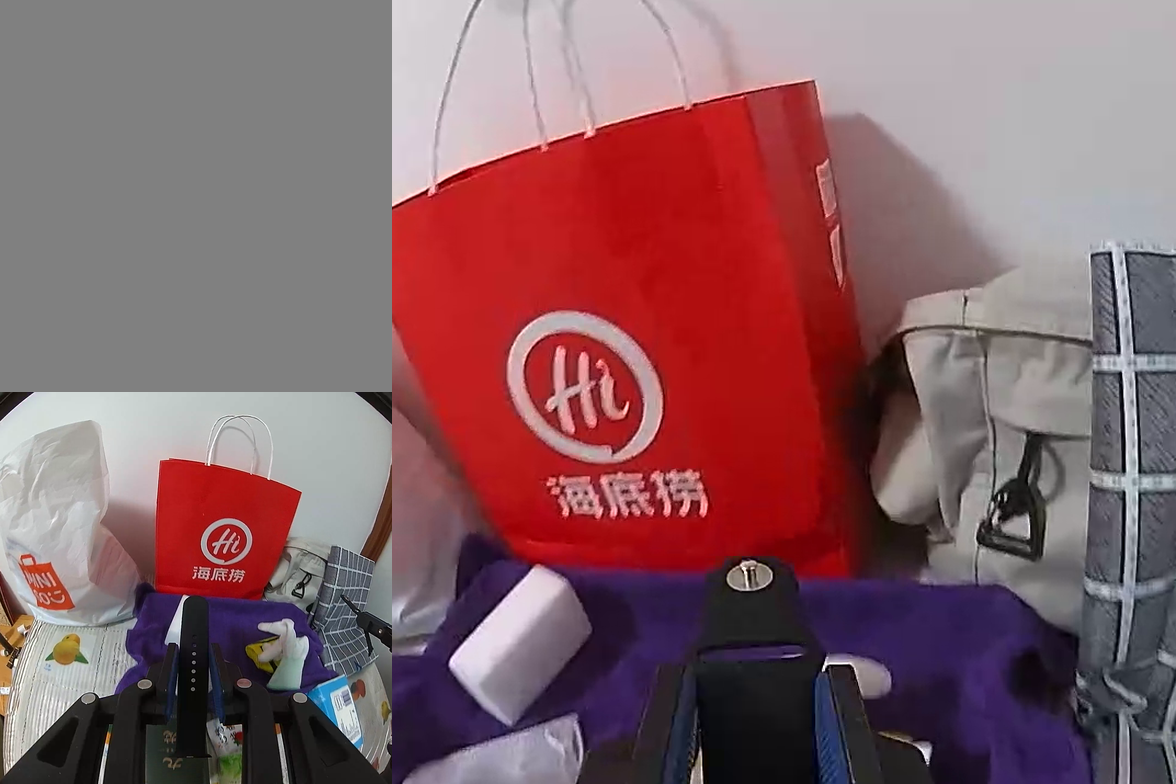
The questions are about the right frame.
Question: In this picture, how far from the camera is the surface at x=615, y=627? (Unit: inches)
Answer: 14.6 in.

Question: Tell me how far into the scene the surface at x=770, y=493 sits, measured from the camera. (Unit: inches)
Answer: 13.1 in.

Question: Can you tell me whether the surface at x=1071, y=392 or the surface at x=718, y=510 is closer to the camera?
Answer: The surface at x=1071, y=392.

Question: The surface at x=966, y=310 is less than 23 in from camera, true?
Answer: Yes.

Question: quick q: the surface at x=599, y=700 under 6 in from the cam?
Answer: No.

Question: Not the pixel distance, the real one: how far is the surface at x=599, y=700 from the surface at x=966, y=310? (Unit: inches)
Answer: 10.9 in.

